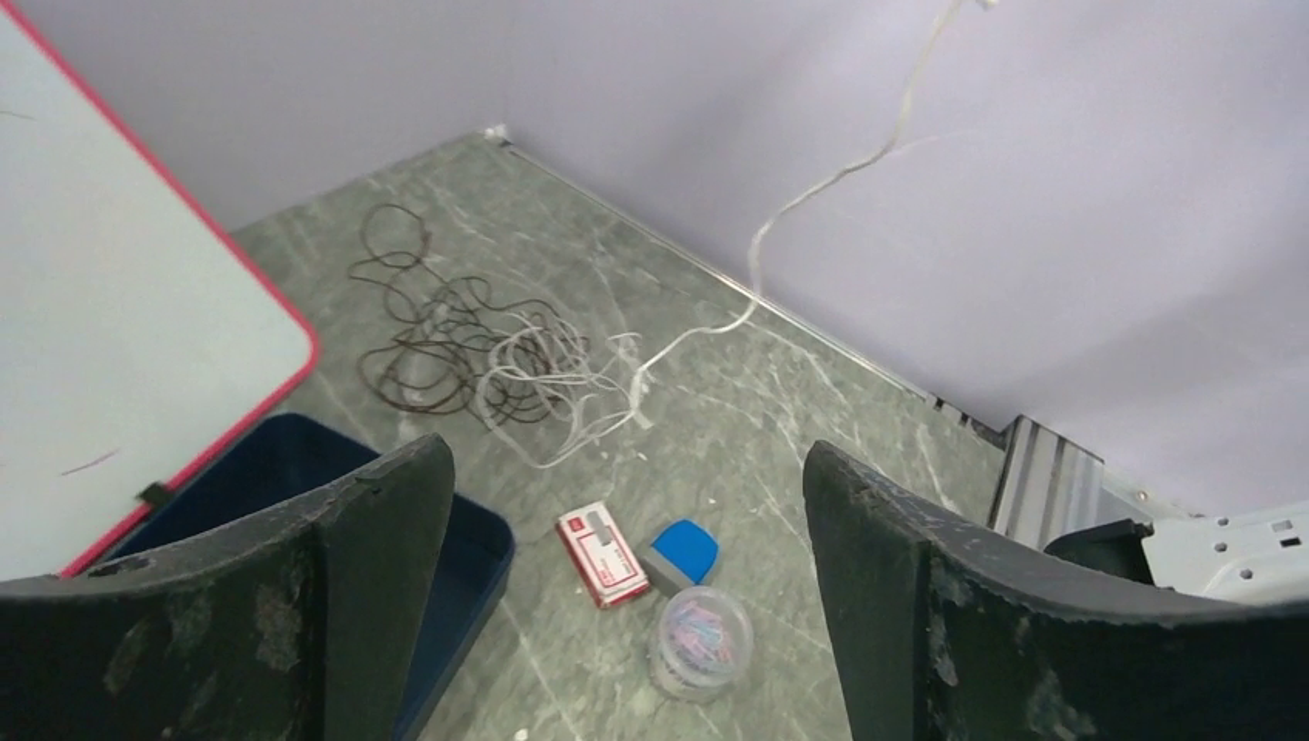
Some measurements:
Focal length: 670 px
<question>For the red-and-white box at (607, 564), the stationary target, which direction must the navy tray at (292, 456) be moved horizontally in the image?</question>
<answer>right</answer>
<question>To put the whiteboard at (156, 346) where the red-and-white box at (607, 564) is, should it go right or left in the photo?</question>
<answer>right</answer>
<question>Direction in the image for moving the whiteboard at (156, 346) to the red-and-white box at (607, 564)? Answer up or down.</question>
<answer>down</answer>
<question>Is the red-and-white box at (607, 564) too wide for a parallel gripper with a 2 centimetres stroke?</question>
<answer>yes</answer>
